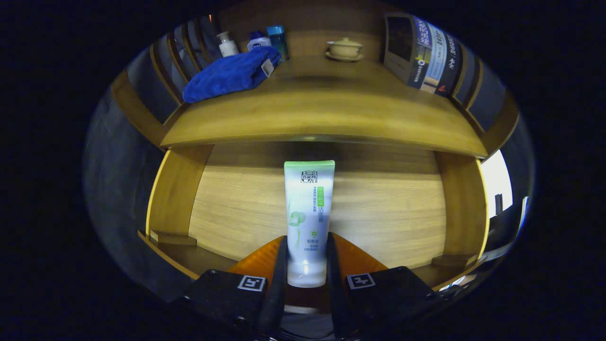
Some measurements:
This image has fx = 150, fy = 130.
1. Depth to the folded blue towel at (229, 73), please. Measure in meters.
0.189 metres
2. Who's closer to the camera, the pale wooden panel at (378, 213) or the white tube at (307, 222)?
the white tube
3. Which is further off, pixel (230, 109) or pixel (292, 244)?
pixel (230, 109)
